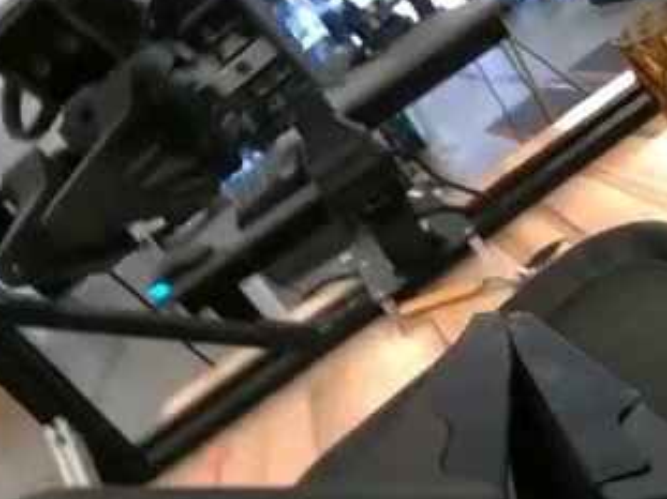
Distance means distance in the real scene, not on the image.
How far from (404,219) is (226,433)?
0.281 m

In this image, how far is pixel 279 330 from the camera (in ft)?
2.404

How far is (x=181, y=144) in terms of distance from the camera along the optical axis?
0.984 feet

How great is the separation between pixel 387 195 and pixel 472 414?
637 millimetres

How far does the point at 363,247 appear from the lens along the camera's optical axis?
835mm

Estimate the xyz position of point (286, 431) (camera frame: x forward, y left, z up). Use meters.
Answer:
(0.652, 0.040, -0.165)

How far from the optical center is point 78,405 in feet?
2.407

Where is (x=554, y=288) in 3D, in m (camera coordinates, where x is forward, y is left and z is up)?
(0.520, -0.171, -0.030)

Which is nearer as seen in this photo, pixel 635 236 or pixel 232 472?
pixel 635 236

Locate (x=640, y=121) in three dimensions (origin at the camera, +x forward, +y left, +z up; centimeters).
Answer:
(70.1, -32.9, 13.8)

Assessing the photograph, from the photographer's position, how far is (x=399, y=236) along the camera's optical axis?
28.26 inches

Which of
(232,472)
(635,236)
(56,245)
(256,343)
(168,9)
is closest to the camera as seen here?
(56,245)

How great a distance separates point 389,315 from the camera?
720mm

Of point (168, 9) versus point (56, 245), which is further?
point (168, 9)

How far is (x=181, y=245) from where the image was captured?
133.9cm

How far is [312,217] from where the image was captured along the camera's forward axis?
1103mm

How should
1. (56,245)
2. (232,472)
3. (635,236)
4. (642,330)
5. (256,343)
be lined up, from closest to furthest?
(56,245), (642,330), (635,236), (232,472), (256,343)

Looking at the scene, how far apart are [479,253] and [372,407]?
20.2 cm

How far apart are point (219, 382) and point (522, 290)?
16.75 inches

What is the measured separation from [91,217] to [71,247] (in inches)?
0.62

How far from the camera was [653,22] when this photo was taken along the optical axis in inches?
23.27

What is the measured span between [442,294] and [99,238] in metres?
0.420
